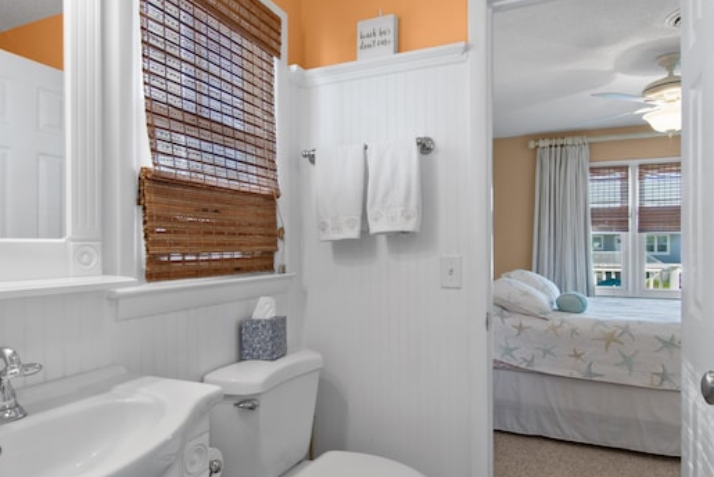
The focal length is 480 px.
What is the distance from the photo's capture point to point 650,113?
3.16 meters

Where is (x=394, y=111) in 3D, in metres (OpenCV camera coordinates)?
(0.14, -0.48, 1.83)

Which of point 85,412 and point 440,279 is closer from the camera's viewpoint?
point 85,412

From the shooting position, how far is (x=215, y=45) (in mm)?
1586

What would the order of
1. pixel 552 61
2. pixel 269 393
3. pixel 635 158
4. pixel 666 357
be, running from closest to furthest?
pixel 269 393, pixel 666 357, pixel 552 61, pixel 635 158

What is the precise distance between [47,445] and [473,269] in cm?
128

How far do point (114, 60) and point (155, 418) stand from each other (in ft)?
2.92

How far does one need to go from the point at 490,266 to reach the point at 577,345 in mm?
1469

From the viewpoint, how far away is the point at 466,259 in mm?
1695

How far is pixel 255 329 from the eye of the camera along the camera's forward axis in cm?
160

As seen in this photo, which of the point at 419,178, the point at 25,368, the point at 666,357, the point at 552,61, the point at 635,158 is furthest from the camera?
the point at 635,158

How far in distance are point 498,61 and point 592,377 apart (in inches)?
81.1

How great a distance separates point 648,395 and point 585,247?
270cm

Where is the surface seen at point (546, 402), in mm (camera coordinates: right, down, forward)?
(1148, 992, 2830)

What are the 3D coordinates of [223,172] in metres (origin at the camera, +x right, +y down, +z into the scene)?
(-0.43, -0.21, 1.59)

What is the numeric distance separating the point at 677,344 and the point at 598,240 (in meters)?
2.84

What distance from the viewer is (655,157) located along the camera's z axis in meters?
4.89

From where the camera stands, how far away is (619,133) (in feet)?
16.4

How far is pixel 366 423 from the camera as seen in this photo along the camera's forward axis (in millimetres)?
1870

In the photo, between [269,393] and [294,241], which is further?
[294,241]

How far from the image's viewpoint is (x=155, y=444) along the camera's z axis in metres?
0.80

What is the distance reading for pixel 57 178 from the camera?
44.9 inches

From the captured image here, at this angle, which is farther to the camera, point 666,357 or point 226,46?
point 666,357
